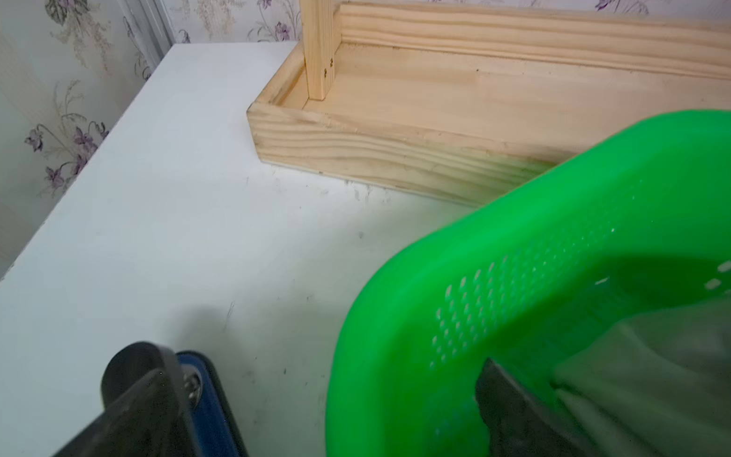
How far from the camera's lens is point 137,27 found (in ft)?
1.268

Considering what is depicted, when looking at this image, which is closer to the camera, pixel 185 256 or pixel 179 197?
pixel 185 256

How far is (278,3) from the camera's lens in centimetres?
39.5

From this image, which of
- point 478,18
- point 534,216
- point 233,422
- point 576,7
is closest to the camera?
point 534,216

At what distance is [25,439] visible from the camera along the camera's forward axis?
6.40 inches

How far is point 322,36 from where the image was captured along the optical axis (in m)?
0.278

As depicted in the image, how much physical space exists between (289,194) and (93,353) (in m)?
0.170

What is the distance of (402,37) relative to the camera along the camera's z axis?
1.228ft

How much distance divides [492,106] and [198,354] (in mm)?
330

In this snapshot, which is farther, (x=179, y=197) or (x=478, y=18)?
(x=478, y=18)

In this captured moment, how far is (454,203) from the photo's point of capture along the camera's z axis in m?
0.266

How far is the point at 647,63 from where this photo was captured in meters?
0.357

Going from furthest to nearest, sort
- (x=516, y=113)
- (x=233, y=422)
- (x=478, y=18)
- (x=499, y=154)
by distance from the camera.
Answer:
(x=478, y=18) → (x=516, y=113) → (x=499, y=154) → (x=233, y=422)

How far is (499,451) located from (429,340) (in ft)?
0.205

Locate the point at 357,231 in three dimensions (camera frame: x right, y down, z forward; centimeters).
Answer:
(-0.7, 0.2, 24.9)

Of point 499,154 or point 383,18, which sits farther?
point 383,18

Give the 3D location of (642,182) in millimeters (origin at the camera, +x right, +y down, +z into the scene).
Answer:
(140, -23, 179)

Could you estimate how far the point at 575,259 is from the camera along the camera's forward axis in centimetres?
19.6

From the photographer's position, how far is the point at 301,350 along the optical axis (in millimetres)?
198

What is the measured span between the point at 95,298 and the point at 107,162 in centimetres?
14.5

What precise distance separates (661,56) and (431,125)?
250 mm

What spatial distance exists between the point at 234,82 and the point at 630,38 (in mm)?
426

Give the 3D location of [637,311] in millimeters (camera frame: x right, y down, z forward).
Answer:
(164, 47, 219)
